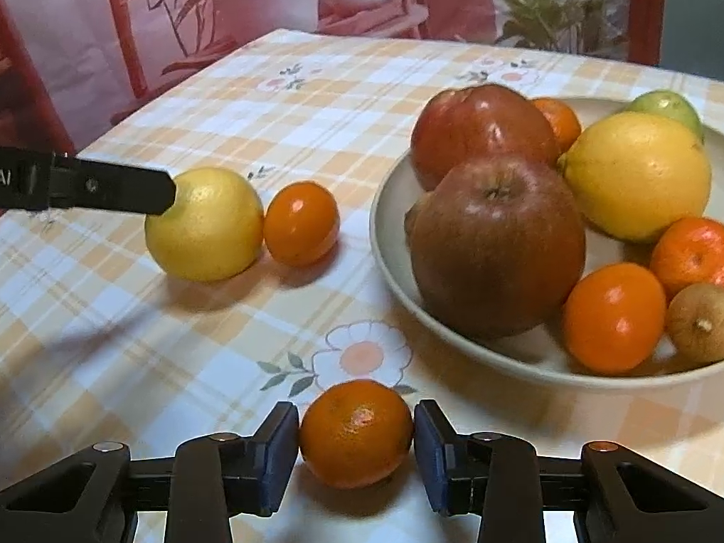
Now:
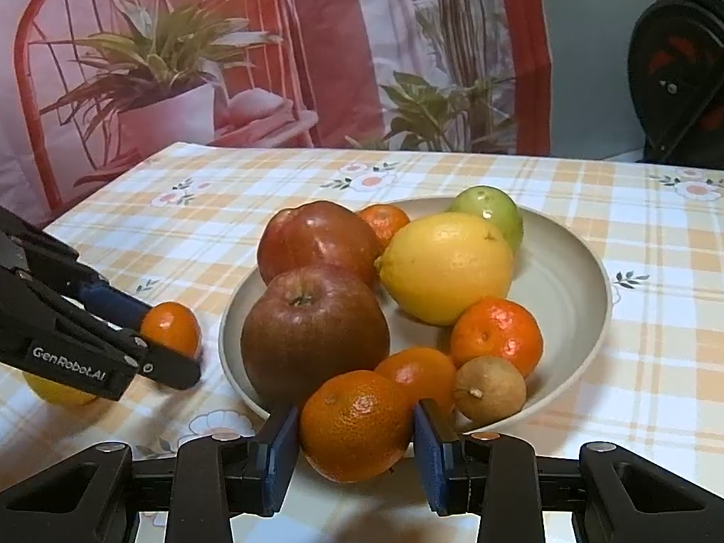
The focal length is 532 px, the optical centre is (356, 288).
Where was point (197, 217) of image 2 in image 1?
[312, 103]
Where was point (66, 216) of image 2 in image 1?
[154, 103]
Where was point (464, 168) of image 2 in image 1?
[610, 75]
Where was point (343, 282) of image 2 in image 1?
[547, 177]
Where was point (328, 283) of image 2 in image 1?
[530, 176]
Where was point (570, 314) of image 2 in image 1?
out of view
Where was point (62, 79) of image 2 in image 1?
out of view
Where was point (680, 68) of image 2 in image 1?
out of view
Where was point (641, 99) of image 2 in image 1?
out of view
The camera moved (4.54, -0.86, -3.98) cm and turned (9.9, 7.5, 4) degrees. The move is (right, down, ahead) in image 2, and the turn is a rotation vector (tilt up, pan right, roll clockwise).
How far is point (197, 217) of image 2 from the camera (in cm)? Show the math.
Match in image 1: (312, 103)
Lens distortion: too large to triangulate
Estimated depth ≈ 45.1 cm
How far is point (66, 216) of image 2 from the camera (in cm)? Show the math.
Match in image 1: (154, 103)
Lens distortion: too large to triangulate
Estimated depth ≈ 53.7 cm
